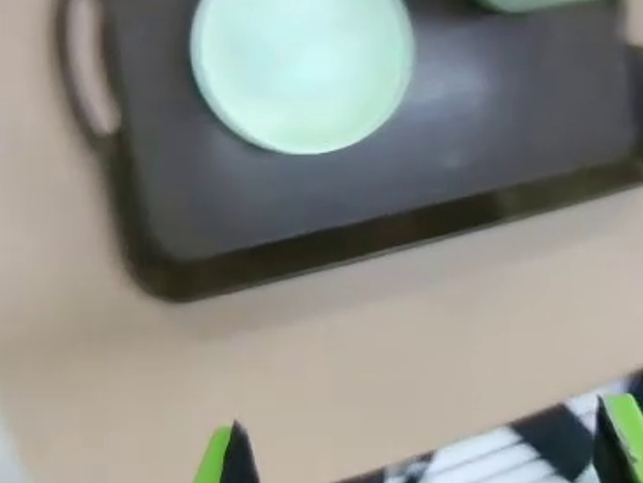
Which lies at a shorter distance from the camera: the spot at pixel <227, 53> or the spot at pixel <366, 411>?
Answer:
The spot at pixel <227, 53>
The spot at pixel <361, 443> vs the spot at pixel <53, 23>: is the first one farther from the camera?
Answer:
Yes
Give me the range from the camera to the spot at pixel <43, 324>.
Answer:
~367 millimeters
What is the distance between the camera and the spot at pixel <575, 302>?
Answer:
~511 millimeters
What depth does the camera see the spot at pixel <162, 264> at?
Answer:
~385 millimeters
